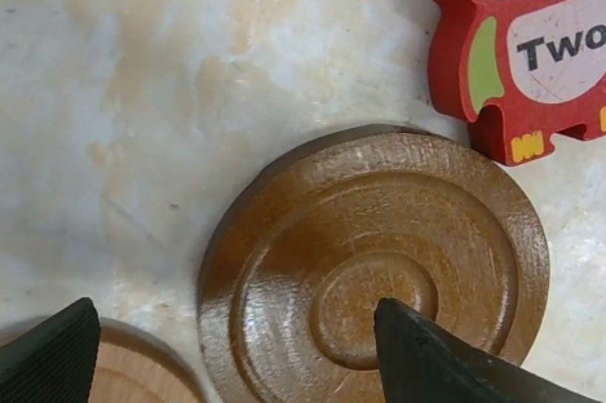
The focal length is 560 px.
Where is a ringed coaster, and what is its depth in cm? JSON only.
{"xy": [381, 215], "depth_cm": 15.9}
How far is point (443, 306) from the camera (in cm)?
17.3
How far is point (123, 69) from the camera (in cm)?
14.6
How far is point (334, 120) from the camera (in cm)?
15.7
